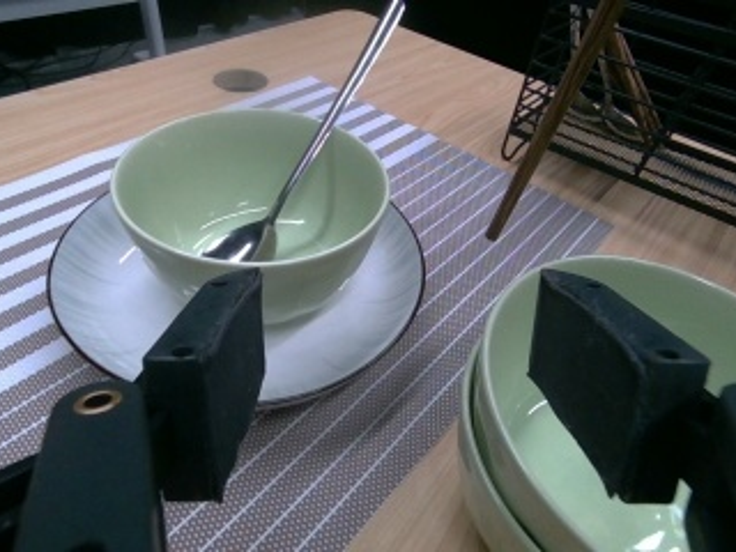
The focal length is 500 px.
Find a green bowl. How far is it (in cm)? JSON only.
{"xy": [201, 173], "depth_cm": 26.2}
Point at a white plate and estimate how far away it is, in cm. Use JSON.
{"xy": [113, 304], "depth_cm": 24.4}
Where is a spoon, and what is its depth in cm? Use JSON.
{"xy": [249, 240], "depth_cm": 25.0}
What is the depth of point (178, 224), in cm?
25.5
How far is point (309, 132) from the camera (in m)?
0.267
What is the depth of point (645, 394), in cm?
6.9
